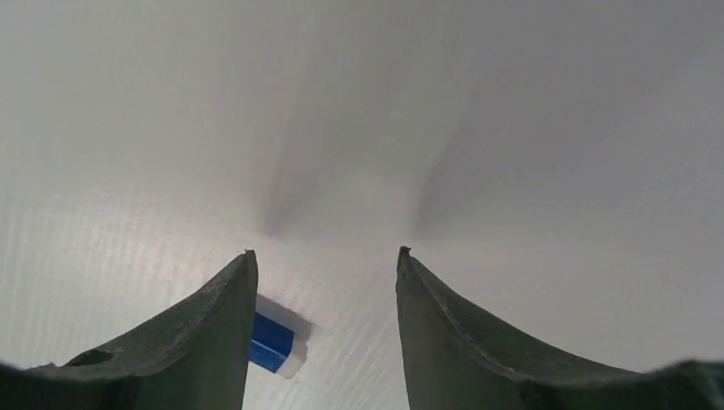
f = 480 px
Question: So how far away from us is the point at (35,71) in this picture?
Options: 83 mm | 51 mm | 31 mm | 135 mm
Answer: 135 mm

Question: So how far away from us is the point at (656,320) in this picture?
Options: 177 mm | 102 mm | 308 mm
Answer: 177 mm

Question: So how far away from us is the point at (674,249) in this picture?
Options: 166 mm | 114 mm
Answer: 166 mm

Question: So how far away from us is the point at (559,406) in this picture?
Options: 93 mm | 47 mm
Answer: 47 mm

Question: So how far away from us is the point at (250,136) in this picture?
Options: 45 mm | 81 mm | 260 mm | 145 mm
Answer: 145 mm

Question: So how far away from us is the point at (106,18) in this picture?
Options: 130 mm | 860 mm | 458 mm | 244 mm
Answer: 130 mm

